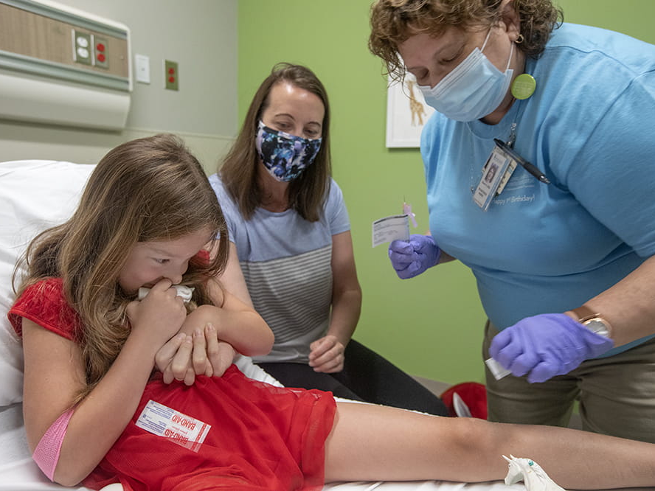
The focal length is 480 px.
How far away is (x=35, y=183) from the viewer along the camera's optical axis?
133 cm

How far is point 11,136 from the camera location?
1.73 meters

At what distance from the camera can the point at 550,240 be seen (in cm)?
102

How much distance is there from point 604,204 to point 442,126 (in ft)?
1.68

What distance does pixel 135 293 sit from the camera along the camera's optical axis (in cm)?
110

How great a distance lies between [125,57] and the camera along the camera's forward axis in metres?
1.98

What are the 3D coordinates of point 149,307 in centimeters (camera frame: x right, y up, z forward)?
(-37, -13, 100)

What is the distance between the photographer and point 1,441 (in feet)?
3.33

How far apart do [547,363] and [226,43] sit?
2374 mm

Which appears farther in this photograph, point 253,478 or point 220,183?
point 220,183

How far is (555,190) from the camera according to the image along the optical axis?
1.01 m

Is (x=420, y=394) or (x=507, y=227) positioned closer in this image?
(x=507, y=227)

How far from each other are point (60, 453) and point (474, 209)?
983mm

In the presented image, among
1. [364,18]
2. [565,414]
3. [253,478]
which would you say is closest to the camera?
[253,478]

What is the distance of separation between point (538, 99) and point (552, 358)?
53 centimetres

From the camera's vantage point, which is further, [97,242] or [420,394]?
[420,394]

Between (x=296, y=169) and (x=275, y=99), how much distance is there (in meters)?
0.23

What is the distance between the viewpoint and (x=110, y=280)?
3.25ft

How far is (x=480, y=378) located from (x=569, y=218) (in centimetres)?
145

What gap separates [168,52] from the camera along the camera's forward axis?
89.1 inches

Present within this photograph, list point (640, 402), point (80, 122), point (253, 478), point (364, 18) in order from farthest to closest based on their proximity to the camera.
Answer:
1. point (364, 18)
2. point (80, 122)
3. point (640, 402)
4. point (253, 478)

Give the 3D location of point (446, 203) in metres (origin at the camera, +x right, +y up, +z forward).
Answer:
(0.30, 0.11, 1.22)

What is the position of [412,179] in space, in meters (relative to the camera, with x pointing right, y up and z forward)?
(0.40, 0.31, 2.30)
